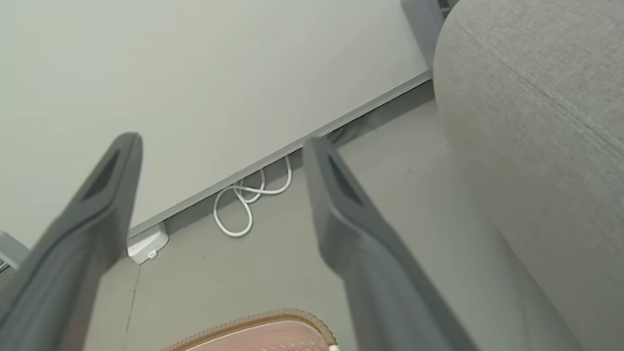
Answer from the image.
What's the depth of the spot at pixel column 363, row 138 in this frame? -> It's roughly 86.7 centimeters from the lens.
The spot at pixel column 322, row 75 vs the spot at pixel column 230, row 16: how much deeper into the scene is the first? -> It's 11.0 centimeters farther away.
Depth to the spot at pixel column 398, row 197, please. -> The spot at pixel column 398, row 197 sits about 73.6 centimeters away.
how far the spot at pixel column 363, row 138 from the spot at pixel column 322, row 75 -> Estimated: 18.3 centimeters.
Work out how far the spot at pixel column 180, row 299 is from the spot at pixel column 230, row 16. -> That's roughly 53.6 centimeters.
